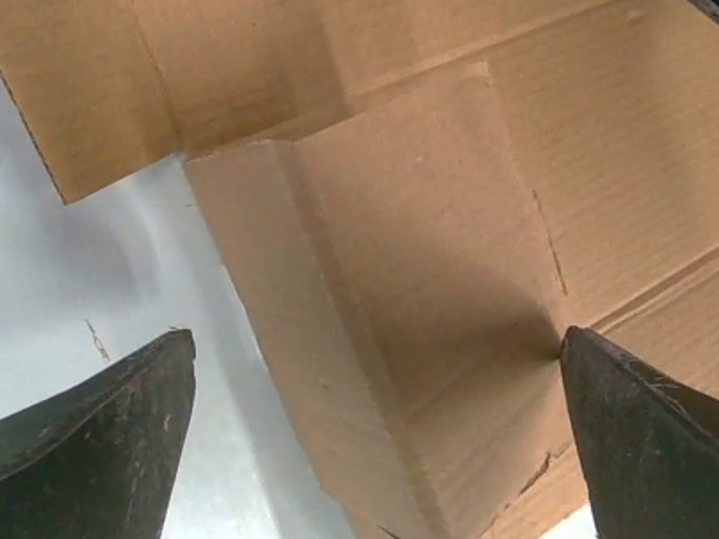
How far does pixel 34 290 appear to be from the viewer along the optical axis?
15.0 cm

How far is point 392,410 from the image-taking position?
12.9 centimetres

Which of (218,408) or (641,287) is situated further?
(641,287)

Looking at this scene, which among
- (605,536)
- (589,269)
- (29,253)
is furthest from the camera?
(589,269)

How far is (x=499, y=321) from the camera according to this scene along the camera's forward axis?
14.0 centimetres

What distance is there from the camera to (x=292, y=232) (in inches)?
4.93

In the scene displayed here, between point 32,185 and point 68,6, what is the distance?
3.8 cm

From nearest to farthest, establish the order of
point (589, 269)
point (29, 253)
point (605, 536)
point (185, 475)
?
point (605, 536) → point (29, 253) → point (185, 475) → point (589, 269)

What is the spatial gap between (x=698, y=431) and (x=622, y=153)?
134 mm

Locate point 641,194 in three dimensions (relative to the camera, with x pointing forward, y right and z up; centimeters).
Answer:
(20.9, 8.7, 2.3)

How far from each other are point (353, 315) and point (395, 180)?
0.025 meters

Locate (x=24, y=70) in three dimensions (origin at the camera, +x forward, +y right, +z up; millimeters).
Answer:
(122, -59, 35)

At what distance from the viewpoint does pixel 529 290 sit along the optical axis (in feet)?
0.474

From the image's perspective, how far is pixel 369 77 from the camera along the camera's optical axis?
17.1 centimetres

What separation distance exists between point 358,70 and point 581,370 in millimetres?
89

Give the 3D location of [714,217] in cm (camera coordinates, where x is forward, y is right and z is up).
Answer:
(22.3, 11.7, 1.7)

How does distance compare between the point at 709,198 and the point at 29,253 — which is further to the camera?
the point at 709,198

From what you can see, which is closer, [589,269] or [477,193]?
[477,193]

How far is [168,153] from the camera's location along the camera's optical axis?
0.489ft

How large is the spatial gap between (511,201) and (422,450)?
52 mm

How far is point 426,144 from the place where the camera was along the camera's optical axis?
12.7 cm

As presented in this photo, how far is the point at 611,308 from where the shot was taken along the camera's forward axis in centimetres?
21.0

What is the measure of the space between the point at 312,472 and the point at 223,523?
25 mm
